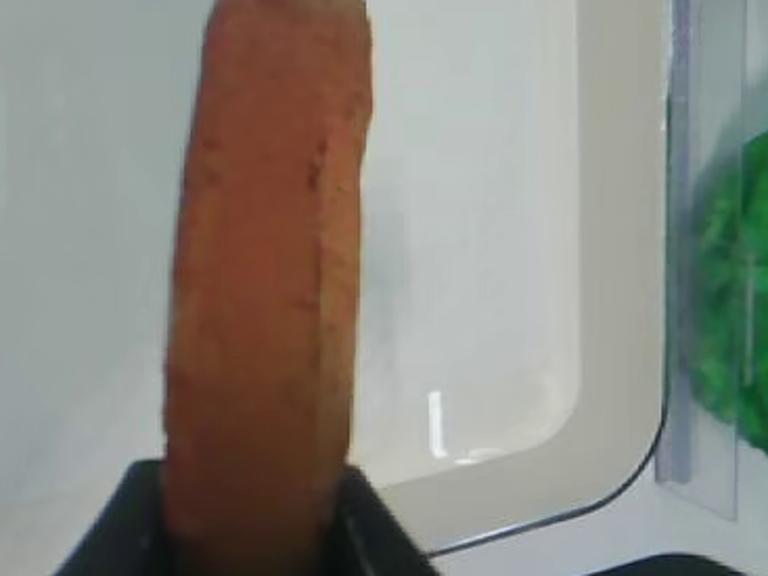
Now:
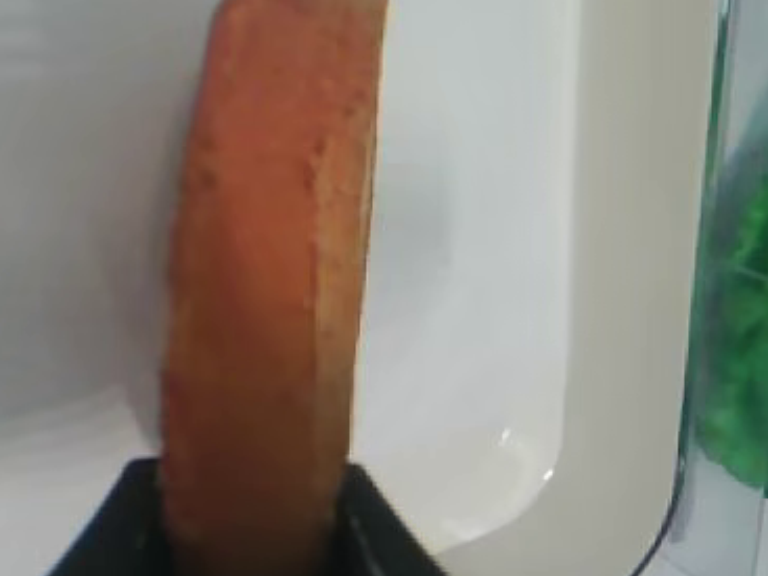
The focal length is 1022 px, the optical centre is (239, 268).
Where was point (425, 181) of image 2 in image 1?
[464, 162]
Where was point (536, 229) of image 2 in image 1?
[549, 206]
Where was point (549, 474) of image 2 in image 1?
[573, 404]
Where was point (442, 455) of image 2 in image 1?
[484, 377]
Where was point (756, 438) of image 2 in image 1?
[731, 374]
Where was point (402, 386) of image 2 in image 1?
[451, 316]
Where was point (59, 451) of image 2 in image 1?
hidden
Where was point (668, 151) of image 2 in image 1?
[638, 142]
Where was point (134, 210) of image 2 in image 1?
hidden
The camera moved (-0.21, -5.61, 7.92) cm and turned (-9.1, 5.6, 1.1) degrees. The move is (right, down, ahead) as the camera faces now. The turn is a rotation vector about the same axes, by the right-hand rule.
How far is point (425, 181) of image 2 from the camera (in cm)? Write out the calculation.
Same point in image 1: (464, 162)
Lens distortion: small
Without the rotation = (464, 162) rotated by (9.1, -5.6, -1.1) degrees = (362, -7)
Shift in y = -7 - 181 = -188 px
Pixels from centre = -7 - 268 = -275 px
Depth = (focal length · move down - pixels from centre · move ahead) / shift = (1022 · (-5.61) - (-275) · 7.92) / (-188) = (-5733.42 - (-2178)) / (-188) = -3555.42 / (-188) = 18.9 cm
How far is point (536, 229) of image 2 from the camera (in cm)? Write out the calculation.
Same point in image 1: (549, 206)
Lens distortion: small
Without the rotation = (549, 206) rotated by (9.1, -5.6, -1.1) degrees = (445, 39)
Shift in y = 39 - 229 = -190 px
Pixels from centre = 39 - 268 = -229 px
Depth = (focal length · move down - pixels from centre · move ahead) / shift = (1022 · (-5.61) - (-229) · 7.92) / (-190) = (-5733.42 - (-1813.68)) / (-190) = -3919.74 / (-190) = 20.6 cm
